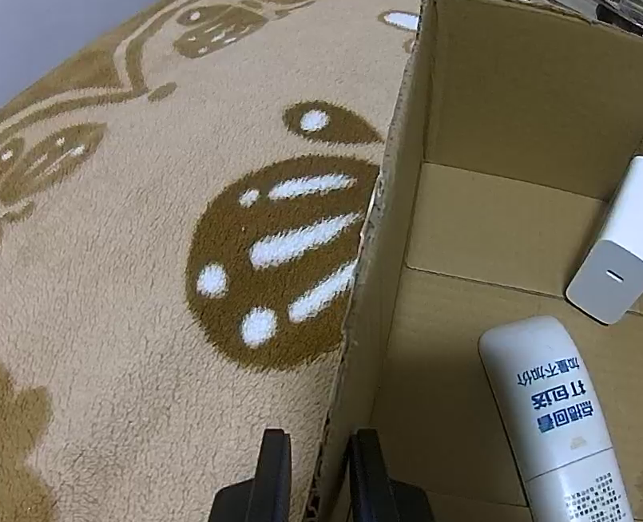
Input: Looking at this photo, what's the depth of the patterned beige carpet at [48, 293], in meters? A rough figure will do. Use a full sentence.
Output: The range from the camera to the patterned beige carpet at [48, 293] is 0.24 m.
Input: Looking at this photo, what's the depth of the white charger block at [627, 241], in meters? A rough figure will do. Use a full sentence.
Output: The range from the camera to the white charger block at [627, 241] is 0.17 m.
Input: Looking at this photo, what's the depth of the spot at pixel [346, 199], in meters? A rough figure will do. Use a full sentence.
Output: The range from the camera to the spot at pixel [346, 199] is 0.25 m.
